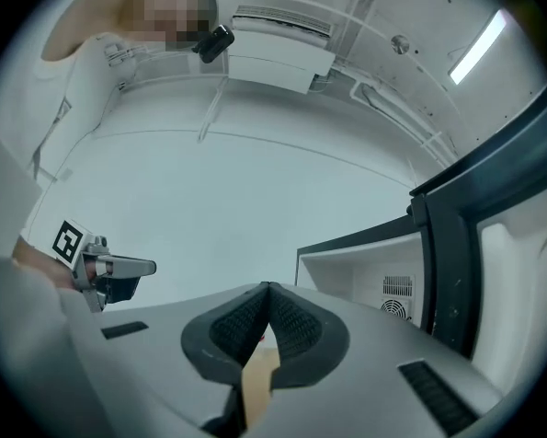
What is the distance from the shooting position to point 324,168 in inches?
43.67

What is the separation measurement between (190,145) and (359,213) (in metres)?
1.496

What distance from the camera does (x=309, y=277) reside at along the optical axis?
41.8cm

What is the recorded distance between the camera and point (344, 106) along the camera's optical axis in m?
1.573

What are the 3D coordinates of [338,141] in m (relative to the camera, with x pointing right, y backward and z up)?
(0.713, -1.303, 0.833)

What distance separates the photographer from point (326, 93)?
4.677ft

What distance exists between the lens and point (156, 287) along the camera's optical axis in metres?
0.648

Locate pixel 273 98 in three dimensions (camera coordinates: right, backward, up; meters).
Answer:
(0.011, -1.359, 1.457)

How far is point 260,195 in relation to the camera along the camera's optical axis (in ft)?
3.048

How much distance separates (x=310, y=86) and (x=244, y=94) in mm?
803

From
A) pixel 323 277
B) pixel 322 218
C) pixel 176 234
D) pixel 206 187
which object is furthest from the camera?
pixel 322 218

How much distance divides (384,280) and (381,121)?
2699mm

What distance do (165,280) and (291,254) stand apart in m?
0.803

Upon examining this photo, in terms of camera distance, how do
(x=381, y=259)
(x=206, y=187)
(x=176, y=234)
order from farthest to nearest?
(x=206, y=187), (x=176, y=234), (x=381, y=259)

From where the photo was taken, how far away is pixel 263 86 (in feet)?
4.635

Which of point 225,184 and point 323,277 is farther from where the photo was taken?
point 225,184

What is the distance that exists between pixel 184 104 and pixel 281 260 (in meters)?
1.793

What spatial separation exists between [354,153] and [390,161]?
663 millimetres

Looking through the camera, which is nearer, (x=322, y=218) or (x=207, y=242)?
(x=207, y=242)

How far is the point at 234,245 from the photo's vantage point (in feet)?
2.662

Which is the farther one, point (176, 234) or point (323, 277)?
point (176, 234)

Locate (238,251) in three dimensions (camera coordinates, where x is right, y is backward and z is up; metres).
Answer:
(-0.208, -0.806, -0.197)

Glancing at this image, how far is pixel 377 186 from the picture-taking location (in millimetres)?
1206
